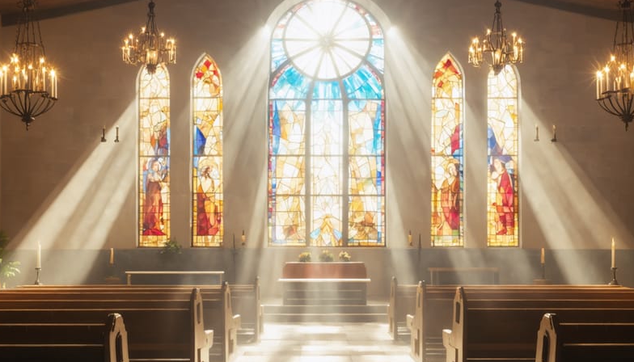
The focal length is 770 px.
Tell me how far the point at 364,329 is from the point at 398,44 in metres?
5.51

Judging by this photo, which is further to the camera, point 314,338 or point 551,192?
point 551,192

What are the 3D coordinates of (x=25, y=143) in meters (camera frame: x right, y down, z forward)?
(-5.14, -0.66, 13.57)

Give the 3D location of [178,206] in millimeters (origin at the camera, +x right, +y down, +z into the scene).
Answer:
(-2473, 454, 13686)

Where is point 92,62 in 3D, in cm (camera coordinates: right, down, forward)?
(-401, -212, 1371)

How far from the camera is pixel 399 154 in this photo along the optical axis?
542 inches

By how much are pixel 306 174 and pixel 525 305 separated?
26.0 feet

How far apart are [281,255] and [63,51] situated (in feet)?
17.5

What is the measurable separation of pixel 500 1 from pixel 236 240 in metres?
6.37

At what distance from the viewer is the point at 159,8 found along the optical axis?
1385 cm

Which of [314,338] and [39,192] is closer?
[314,338]

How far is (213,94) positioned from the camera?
1401 cm

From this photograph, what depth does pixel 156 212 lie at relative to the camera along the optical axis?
13.9 metres

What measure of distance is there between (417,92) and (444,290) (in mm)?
6084

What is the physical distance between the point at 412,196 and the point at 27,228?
677 centimetres

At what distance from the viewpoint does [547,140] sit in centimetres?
1354

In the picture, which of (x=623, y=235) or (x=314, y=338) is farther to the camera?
(x=623, y=235)

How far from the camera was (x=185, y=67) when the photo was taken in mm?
13791

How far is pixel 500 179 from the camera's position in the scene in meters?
13.8

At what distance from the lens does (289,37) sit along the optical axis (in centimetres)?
1436

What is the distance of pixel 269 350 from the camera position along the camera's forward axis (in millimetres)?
9111
